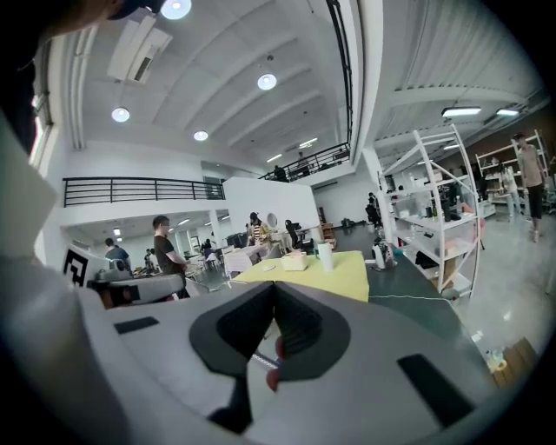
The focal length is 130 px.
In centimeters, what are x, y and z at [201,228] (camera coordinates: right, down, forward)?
(-518.9, 78.9, 842.1)

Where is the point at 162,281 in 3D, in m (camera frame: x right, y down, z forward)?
(-0.180, 0.102, 0.157)

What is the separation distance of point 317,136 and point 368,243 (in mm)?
7784

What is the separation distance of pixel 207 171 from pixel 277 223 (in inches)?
215.06

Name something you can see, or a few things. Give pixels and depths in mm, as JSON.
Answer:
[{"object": "table", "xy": [334, 273], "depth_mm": 849}]

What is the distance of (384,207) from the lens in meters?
2.514

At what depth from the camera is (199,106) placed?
3852mm

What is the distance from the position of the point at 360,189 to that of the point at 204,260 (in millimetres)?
7509

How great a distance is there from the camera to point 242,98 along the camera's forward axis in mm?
4201

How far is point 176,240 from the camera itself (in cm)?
783.5

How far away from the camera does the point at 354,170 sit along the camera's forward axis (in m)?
4.799

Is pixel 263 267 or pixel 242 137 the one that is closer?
pixel 263 267

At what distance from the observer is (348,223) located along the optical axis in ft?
19.747

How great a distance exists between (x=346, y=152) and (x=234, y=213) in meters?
5.786

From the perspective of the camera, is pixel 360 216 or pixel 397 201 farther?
pixel 360 216

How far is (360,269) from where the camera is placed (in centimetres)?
77.1

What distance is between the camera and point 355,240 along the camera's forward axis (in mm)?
3745

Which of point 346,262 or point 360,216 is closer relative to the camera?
point 346,262
